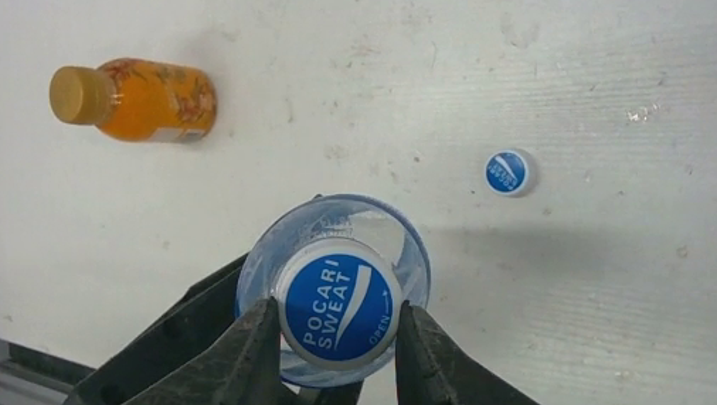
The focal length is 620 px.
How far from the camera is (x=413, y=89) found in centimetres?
42.5

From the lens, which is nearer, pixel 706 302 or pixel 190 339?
pixel 190 339

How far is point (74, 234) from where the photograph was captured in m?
0.619

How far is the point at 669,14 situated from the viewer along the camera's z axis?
1.133 ft

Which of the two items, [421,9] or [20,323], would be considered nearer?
[421,9]

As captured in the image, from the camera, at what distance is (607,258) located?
0.367m

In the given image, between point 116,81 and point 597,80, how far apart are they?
32.2 cm

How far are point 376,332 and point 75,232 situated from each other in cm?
56.2

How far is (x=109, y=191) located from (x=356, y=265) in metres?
0.510

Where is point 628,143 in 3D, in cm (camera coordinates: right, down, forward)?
(15.6, -3.4, 35.9)

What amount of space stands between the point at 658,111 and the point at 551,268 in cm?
11.0

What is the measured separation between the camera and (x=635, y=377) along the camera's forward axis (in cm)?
36.2

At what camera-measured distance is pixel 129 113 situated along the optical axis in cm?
44.8

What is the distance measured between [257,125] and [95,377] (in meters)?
0.332

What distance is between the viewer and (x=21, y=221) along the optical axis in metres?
0.662

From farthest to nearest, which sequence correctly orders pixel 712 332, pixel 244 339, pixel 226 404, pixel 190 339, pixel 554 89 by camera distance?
pixel 554 89, pixel 712 332, pixel 190 339, pixel 244 339, pixel 226 404

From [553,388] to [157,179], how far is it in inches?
14.73

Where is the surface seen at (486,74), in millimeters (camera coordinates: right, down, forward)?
(82, -81, 399)

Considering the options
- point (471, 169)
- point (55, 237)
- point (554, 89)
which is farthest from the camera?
point (55, 237)

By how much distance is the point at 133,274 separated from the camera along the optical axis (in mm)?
577

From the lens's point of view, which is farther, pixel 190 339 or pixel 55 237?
pixel 55 237

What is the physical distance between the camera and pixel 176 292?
551 millimetres

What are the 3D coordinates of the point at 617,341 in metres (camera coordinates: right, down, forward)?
(0.155, 0.084, 0.367)
